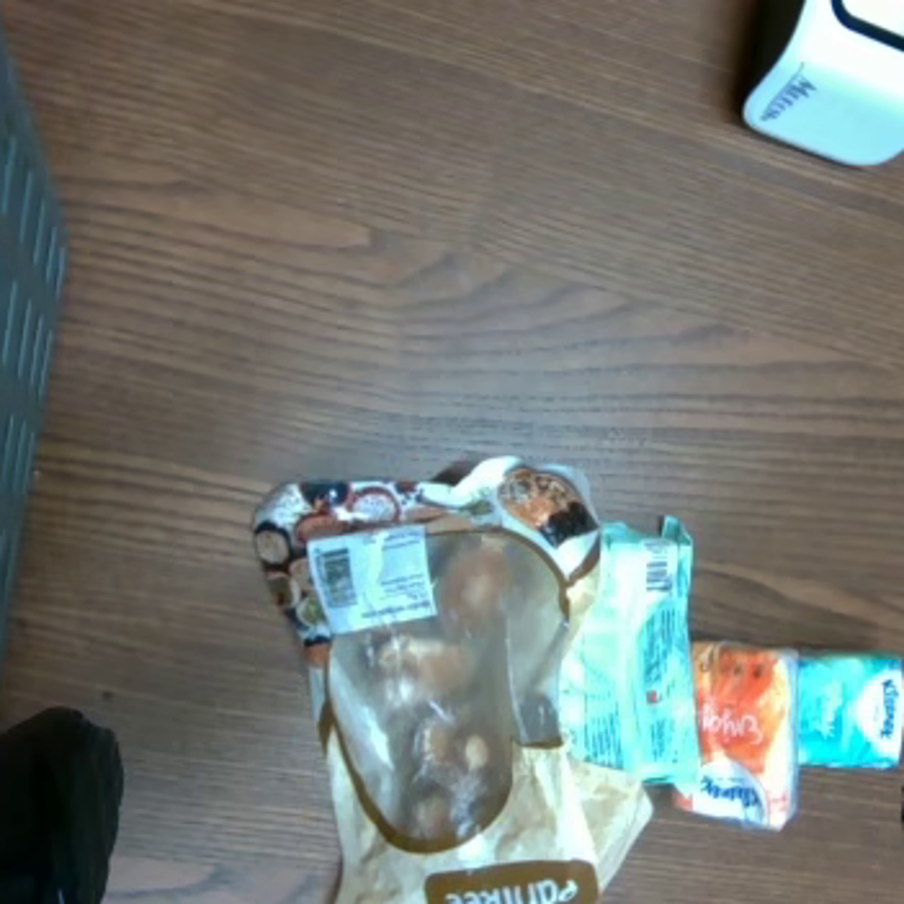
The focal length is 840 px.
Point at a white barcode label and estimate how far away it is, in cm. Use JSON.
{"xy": [367, 567], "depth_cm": 33.8}
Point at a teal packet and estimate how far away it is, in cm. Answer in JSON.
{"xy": [848, 699], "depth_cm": 40.0}
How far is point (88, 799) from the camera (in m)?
0.094
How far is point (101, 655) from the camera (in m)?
0.343
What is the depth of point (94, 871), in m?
0.095
